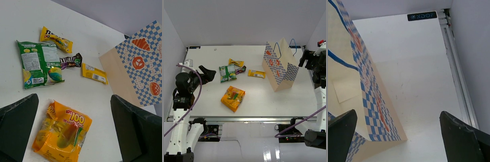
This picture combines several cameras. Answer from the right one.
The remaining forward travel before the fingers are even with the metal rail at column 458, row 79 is 293 millimetres.
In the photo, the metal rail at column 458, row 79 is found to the right of the gripper.
